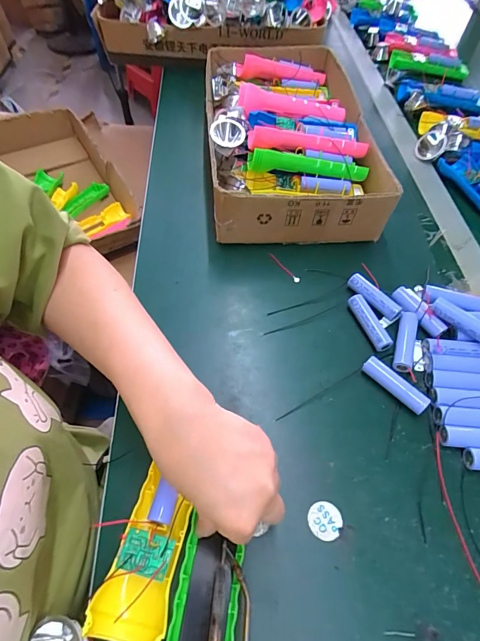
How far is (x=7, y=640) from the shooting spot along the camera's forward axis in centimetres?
18.7

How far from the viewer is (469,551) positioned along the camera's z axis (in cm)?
28.4

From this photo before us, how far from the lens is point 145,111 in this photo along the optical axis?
2219 millimetres

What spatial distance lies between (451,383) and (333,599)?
8.37 inches

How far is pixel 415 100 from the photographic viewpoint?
0.64 metres

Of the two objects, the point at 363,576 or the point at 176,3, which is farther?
the point at 176,3

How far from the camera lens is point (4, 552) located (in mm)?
179

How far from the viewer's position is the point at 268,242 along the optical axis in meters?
0.46

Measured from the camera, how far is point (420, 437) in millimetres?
333

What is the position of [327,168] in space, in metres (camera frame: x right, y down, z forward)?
(0.113, -0.197, 0.472)

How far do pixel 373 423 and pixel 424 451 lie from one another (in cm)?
4.7

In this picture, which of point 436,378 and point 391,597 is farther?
point 436,378

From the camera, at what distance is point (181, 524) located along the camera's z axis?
0.27 meters

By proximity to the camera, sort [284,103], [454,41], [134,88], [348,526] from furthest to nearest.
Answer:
[134,88] → [454,41] → [284,103] → [348,526]

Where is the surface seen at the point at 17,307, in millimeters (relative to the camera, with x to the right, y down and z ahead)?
(-179, -10, 294)

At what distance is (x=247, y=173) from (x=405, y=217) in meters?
0.22

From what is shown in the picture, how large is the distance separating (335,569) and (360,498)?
0.06m

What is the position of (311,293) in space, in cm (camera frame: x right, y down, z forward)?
(8.3, -3.2, 42.3)

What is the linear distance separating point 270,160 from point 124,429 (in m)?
0.36

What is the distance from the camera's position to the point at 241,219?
0.42 meters

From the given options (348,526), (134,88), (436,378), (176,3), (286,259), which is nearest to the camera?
(348,526)

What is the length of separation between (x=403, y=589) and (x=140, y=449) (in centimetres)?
22.6
